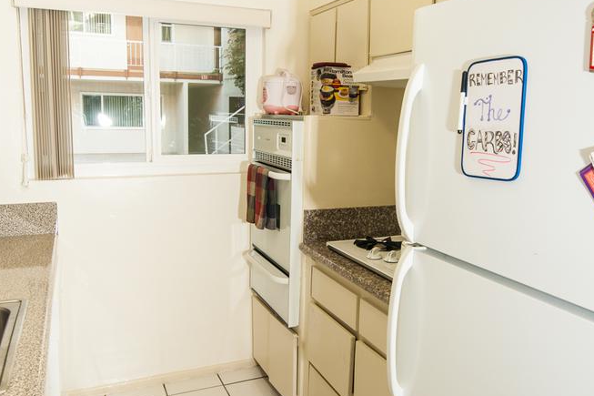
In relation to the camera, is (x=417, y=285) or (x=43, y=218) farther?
(x=43, y=218)

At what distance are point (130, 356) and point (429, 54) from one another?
247 centimetres

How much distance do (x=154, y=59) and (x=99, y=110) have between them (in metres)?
0.41

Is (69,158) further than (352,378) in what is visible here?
Yes

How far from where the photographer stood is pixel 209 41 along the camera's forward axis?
9.63ft

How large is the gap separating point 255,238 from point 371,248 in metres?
0.91

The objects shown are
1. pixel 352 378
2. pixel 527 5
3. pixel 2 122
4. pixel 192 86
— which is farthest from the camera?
pixel 192 86

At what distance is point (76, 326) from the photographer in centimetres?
277

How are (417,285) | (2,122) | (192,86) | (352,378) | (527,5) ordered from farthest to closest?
1. (192,86)
2. (2,122)
3. (352,378)
4. (417,285)
5. (527,5)

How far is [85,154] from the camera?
108 inches

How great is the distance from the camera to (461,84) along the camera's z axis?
1.04 meters

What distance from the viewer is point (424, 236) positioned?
1175 millimetres

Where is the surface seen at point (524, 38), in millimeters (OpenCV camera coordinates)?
(416, -292, 909)

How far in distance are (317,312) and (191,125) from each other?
1.35 m

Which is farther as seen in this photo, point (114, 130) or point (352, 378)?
point (114, 130)

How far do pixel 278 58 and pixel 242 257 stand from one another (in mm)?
1199

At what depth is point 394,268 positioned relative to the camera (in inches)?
76.7

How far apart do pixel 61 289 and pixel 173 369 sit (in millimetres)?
793

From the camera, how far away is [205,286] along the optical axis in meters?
2.98

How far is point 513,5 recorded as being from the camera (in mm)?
927

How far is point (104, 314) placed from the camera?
9.20 feet

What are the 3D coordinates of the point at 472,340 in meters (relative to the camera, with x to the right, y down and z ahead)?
(0.37, 0.30, 1.05)

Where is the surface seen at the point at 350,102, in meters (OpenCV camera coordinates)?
(0.27, -0.48, 2.50)
